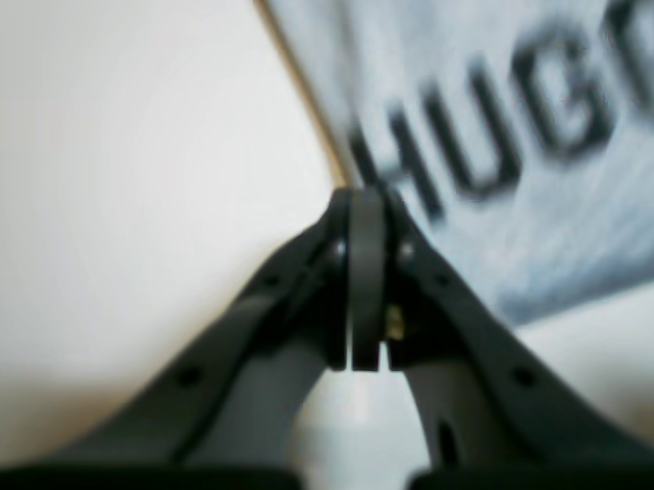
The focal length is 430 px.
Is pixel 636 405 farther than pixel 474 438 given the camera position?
Yes

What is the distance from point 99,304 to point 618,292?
18.0 centimetres

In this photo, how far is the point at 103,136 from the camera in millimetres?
157

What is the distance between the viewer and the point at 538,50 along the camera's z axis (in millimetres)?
130

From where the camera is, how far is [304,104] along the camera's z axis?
0.146m

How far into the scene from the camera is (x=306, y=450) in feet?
0.497

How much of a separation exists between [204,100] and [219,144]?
0.052 ft

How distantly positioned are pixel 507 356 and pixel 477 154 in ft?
0.281

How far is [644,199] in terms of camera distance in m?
0.128

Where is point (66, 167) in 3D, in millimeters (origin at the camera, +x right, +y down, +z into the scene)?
(-92, -28, 160)

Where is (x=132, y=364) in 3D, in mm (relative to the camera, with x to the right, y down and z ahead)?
(-70, 44, 163)

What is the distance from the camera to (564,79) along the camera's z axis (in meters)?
0.129

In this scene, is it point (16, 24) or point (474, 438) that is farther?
point (16, 24)

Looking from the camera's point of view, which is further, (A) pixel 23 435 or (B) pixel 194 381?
(A) pixel 23 435

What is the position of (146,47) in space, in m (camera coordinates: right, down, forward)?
(-0.062, -0.068, 0.151)

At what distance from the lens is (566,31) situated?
12.8 cm

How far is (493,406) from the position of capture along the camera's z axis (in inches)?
2.27

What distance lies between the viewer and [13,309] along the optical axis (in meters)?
0.169

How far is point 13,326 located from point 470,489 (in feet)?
0.603

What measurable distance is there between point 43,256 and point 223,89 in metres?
0.090

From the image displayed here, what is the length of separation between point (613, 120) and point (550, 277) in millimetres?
54
